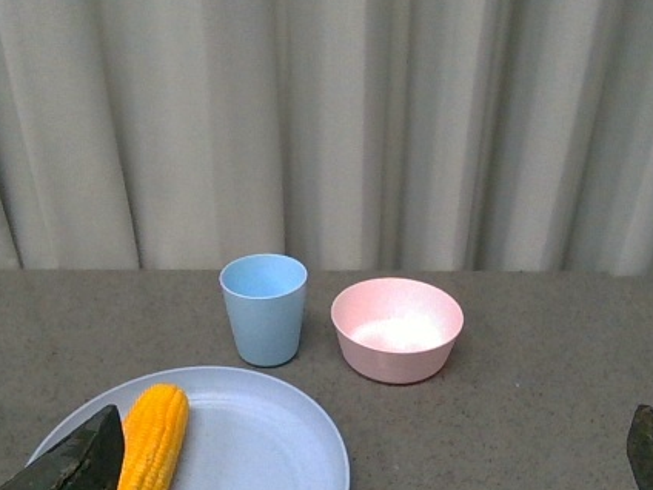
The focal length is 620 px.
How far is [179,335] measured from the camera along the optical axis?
1.952 feet

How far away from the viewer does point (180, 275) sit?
0.70m

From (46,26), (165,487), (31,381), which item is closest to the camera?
(165,487)

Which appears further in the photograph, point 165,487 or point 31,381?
point 31,381

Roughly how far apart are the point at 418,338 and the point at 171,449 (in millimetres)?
264

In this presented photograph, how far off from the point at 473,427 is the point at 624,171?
36.7cm

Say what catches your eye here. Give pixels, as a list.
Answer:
- corn [145, 475]

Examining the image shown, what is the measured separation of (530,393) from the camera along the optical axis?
51.9 centimetres

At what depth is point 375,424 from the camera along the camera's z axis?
0.49 m

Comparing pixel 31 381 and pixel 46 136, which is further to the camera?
pixel 46 136

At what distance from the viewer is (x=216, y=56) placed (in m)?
0.59

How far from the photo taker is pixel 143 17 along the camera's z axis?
590mm

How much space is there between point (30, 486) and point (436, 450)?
0.42 m

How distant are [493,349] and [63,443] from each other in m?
0.54

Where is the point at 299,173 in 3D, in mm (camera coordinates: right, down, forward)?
(-30, -78, 680)

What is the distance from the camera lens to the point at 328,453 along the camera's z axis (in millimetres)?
433

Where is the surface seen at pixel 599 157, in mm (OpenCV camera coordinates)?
(303, -96, 690)

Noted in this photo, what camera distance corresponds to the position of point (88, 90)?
0.61m
